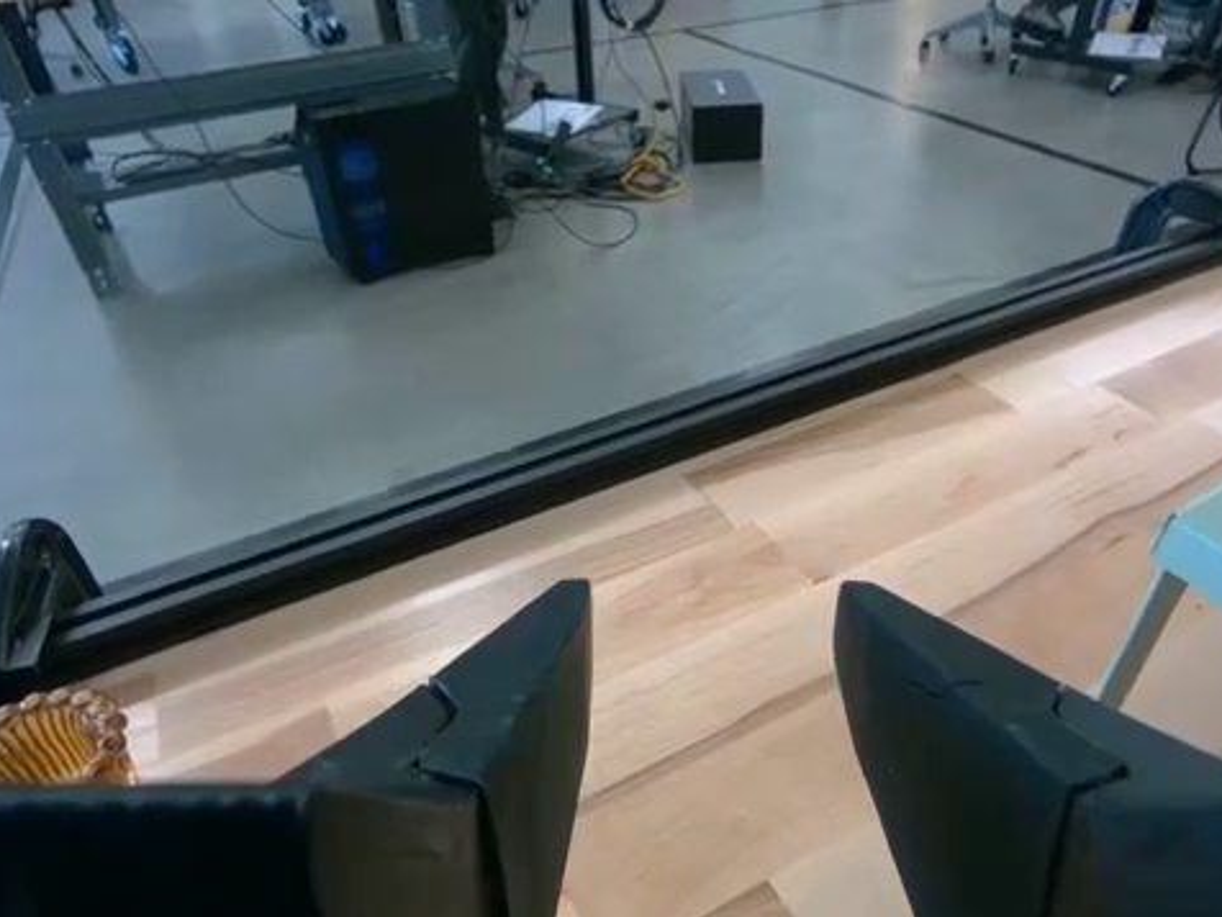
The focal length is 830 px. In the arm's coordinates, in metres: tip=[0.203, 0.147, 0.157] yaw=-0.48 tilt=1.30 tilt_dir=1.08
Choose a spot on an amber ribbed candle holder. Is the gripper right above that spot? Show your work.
Amber ribbed candle holder: pixel (50, 741)
Spot straight below the gripper: below the picture
Offset right in the picture ≈ -0.146 m
Offset up in the picture ≈ 0.041 m
Picture right, in the arm's axes = (cos(yaw), sin(yaw)) = (cos(-0.48), sin(-0.48)) = (0.887, -0.462)
Picture up, in the arm's axes = (-sin(yaw), cos(yaw)) = (0.462, 0.887)
Move = offset right · picture right + offset up · picture up = -0.146 · (0.887, -0.462) + 0.041 · (0.462, 0.887) = (-0.111, 0.104) m
Target = tip + move = (0.203, 0.147) + (-0.111, 0.104) = (0.092, 0.251) m
Length of the move = √((-0.111)² + 0.104²) = 0.152 m
Lined up (within 0.02 m)? 0.152 ≥ 0.02, so no
